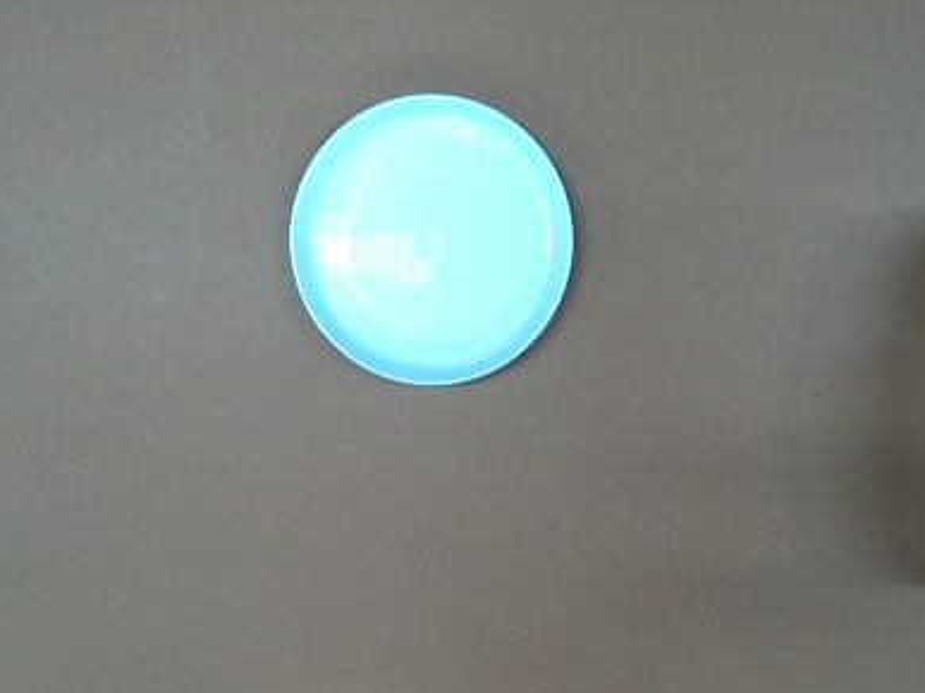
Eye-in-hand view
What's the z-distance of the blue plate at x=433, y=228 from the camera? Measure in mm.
616 mm
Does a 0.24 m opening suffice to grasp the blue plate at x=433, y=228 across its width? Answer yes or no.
yes
